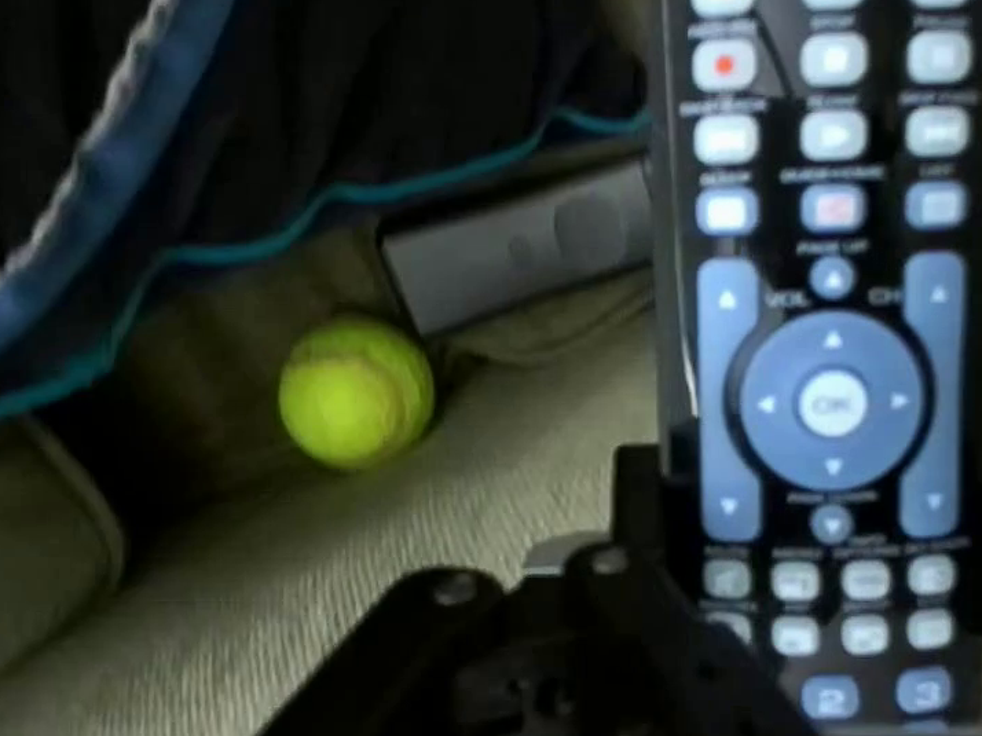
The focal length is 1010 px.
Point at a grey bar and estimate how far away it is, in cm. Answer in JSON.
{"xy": [509, 242], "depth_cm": 41.1}
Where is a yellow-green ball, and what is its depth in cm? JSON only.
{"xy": [356, 392], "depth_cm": 40.8}
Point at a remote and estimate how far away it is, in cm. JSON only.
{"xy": [834, 286], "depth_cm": 13.8}
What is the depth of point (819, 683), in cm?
15.2
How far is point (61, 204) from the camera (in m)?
0.226
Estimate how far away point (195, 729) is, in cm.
27.6
